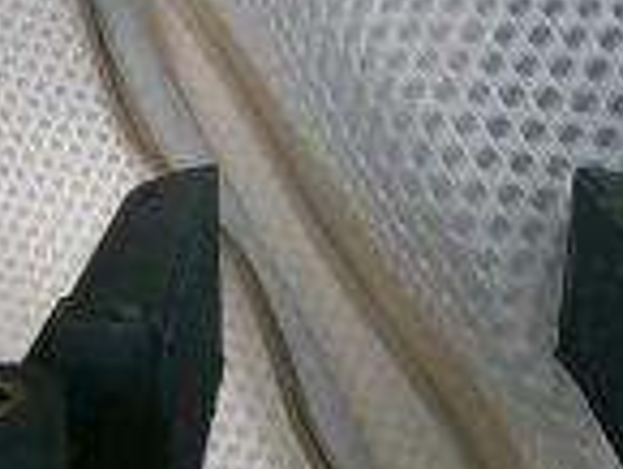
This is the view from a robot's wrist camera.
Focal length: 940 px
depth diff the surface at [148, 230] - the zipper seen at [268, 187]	-2.9 inches
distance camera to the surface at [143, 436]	3.0 inches
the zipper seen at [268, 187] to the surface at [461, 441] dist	2.1 inches
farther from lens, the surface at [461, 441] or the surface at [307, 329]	the surface at [307, 329]
